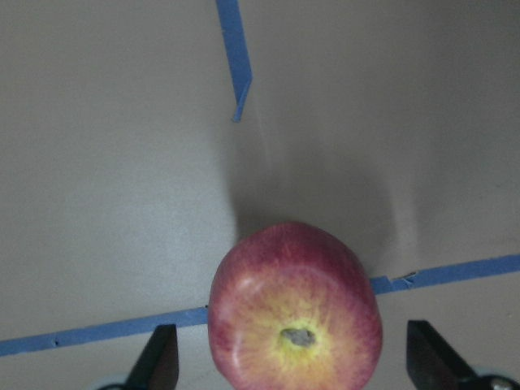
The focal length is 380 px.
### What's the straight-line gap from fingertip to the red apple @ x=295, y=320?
About 2.4 cm

